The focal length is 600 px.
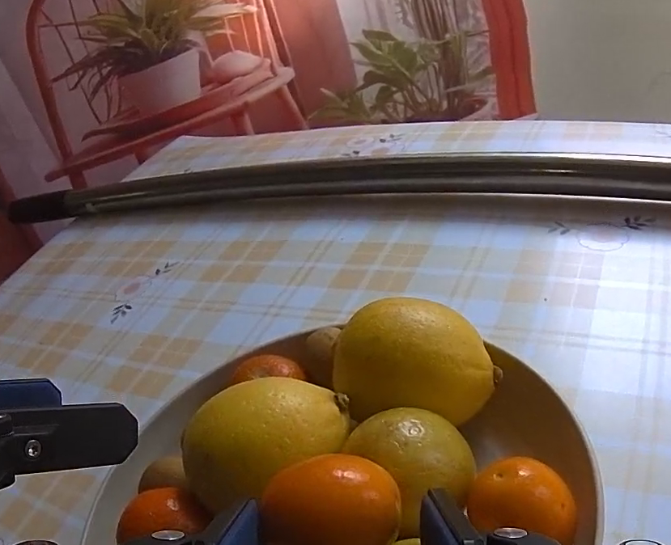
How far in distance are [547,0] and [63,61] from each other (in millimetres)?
1025

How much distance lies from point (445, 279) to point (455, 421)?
13.3 cm

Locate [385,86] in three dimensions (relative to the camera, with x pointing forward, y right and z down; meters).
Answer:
(1.118, 0.094, -0.358)

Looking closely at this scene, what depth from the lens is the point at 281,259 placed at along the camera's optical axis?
40.4 centimetres

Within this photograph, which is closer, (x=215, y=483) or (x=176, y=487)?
(x=215, y=483)

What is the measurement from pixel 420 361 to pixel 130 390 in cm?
19.4

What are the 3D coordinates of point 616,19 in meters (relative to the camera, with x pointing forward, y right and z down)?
(1.200, 0.633, -0.608)

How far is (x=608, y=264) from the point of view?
0.309 metres

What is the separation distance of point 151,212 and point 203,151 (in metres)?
0.144

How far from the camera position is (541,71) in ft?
4.349

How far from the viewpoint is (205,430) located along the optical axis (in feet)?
0.677

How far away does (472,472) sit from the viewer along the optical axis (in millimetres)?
184

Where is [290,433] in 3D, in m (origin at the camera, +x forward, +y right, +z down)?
(0.198, -0.015, 0.054)

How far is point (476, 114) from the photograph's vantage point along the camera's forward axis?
1.187 m

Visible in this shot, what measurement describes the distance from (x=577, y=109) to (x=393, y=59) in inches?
21.57

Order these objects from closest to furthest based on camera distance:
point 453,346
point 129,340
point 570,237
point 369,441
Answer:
point 369,441
point 453,346
point 570,237
point 129,340

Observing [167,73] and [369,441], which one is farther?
[167,73]

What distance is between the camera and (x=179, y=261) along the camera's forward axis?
0.446 metres

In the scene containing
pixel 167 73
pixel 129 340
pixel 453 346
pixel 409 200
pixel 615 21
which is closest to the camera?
pixel 453 346

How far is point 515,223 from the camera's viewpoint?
14.35 inches

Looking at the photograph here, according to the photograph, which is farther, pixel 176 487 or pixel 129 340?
pixel 129 340

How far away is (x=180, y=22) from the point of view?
93.5 centimetres

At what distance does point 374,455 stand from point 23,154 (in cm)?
97.1
